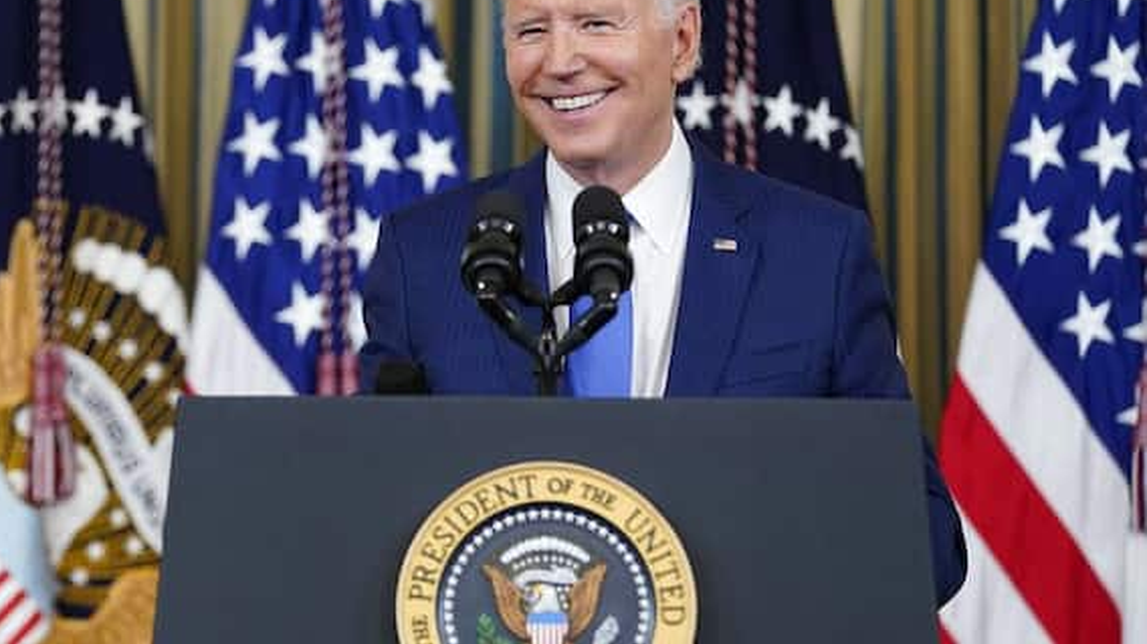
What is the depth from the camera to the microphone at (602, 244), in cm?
348.6
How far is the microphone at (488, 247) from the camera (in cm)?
347.9
